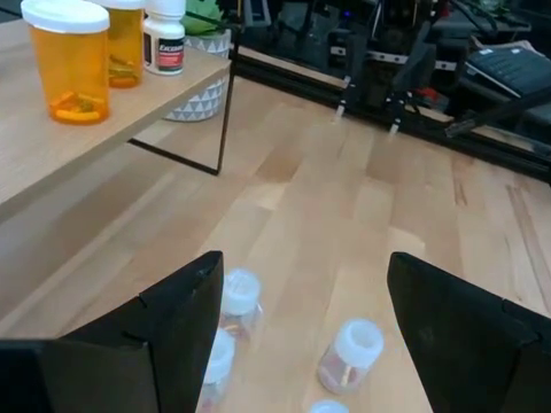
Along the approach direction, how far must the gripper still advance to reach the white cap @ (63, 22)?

~127 millimetres

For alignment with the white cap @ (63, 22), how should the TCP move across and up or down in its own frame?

left by 123 millimetres, up by 84 millimetres

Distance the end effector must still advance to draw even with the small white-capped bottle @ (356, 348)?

~117 millimetres

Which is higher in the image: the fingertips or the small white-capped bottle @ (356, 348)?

the fingertips

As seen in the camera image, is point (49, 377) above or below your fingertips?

below

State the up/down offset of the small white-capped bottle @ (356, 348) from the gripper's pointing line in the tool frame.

down by 126 millimetres

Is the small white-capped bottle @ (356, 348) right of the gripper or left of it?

right

